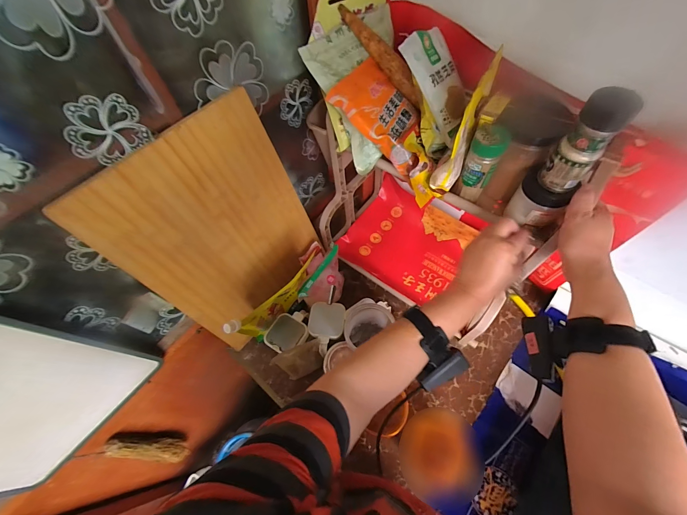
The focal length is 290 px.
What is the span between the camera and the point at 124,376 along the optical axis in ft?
1.894

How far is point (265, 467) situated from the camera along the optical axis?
23.1 centimetres

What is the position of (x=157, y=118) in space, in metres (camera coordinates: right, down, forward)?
(-0.255, -0.190, 0.397)

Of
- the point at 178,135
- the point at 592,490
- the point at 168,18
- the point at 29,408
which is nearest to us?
the point at 592,490

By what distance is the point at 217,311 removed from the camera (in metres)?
0.595

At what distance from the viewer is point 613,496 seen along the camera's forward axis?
21.0 centimetres

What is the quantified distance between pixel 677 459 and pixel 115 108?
0.631 meters

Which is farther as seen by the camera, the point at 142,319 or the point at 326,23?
the point at 142,319

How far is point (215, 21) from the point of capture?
1.280ft

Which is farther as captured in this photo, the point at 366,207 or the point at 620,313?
the point at 366,207

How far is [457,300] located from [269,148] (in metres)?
0.407

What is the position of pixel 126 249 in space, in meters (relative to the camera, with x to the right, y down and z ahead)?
(-0.310, -0.012, 0.414)

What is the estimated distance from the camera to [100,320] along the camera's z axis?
0.509 m

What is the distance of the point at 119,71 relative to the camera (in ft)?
1.121

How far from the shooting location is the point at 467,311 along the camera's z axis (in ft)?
1.220

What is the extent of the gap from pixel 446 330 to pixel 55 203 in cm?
52.1

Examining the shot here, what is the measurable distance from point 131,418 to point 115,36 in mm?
781

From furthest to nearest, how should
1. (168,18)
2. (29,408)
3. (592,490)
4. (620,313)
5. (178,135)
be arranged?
(29,408)
(178,135)
(168,18)
(620,313)
(592,490)

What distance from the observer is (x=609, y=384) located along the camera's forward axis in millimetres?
251

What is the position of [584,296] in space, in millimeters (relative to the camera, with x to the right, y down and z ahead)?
(252, 41, 302)

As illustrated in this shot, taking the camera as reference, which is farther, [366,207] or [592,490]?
[366,207]

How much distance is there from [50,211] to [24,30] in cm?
18.5

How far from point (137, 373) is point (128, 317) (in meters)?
0.140
